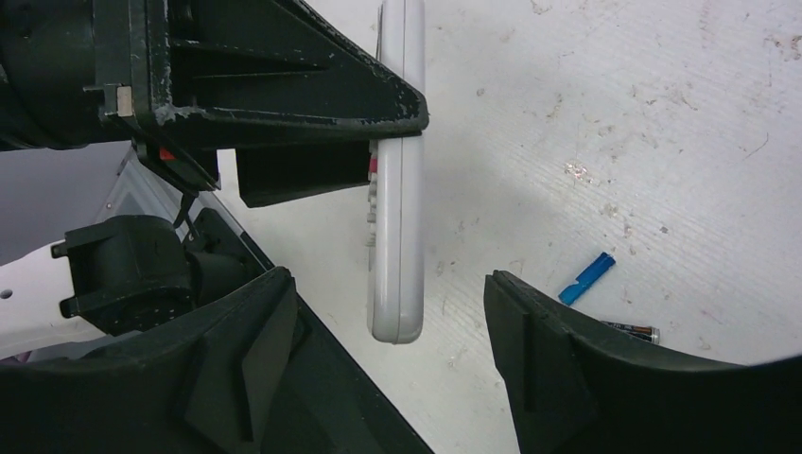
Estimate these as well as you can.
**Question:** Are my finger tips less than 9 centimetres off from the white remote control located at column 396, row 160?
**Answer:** yes

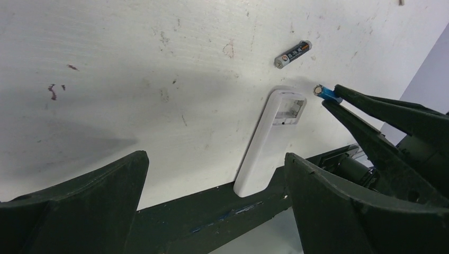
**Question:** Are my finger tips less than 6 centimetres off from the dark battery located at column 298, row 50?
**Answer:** no

